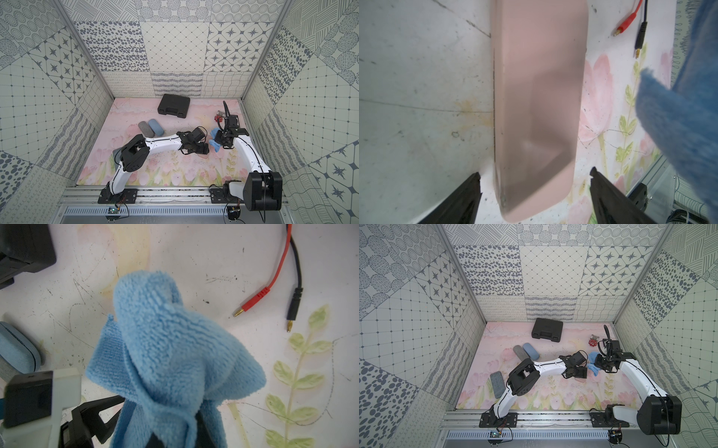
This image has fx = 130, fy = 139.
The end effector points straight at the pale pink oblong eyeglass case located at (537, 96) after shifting 0cm to the right and 5cm up.
